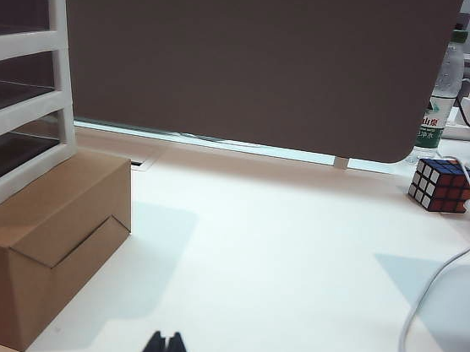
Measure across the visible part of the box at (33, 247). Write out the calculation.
Actual size ≈ 10.0 cm
Edges: (9, 200), (64, 307)
Size in the image = √((64 - 9)² + (307 - 200)²) = 120 px
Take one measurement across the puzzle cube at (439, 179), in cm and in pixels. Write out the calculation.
Actual size ≈ 7.7 cm
Edges: (438, 211), (440, 159)
Size in the image = √((440 - 438)² + (211 - 159)²) = 52 px
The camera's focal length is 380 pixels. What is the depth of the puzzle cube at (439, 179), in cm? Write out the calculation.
Distance = focal length × actual size / size in the image = 380 × 7.7 / 52 = 56.3 cm
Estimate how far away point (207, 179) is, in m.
0.58
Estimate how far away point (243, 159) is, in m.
0.66
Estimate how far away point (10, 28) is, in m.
0.27
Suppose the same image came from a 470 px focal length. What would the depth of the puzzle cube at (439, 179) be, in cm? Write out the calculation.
Distance = focal length × actual size / size in the image = 470 × 7.7 / 52 = 69.6 cm
